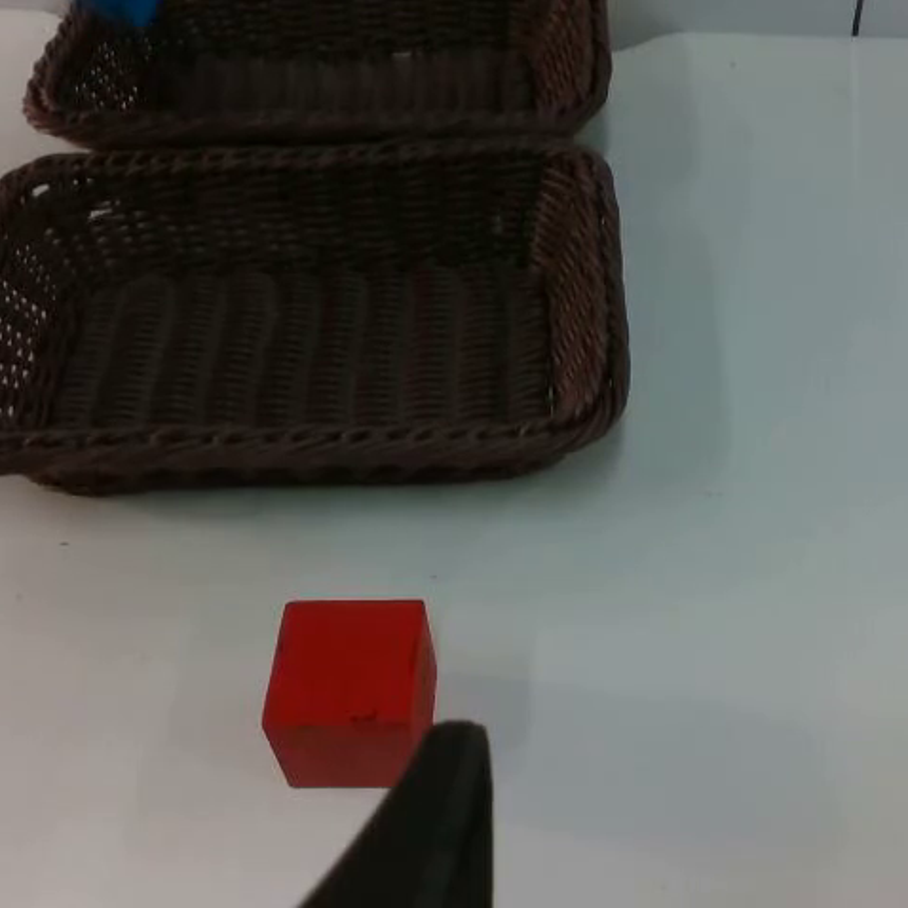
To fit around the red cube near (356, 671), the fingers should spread 0.058 meters.
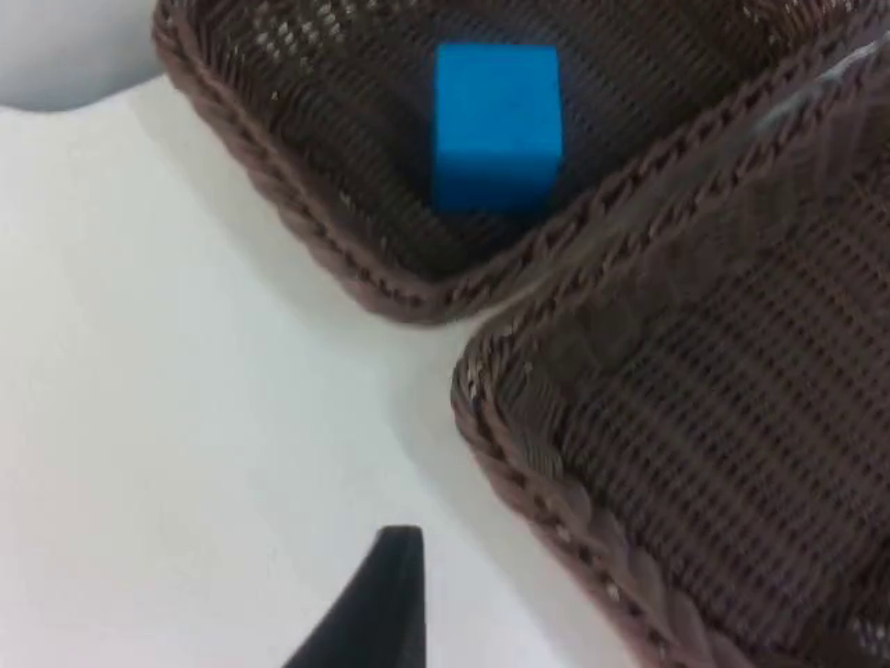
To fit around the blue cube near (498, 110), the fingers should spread 0.049 meters.
